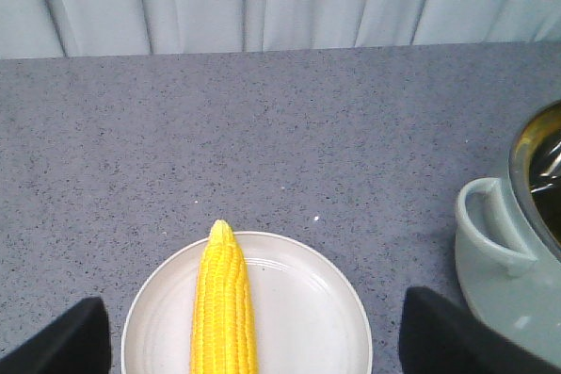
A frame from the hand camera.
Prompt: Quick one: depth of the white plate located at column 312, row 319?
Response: Estimated at 39.9 centimeters.

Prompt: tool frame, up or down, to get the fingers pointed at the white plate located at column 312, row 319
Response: The gripper should go down.

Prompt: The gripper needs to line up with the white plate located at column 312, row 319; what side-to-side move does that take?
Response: Approximately 5.4 centimeters to the right.

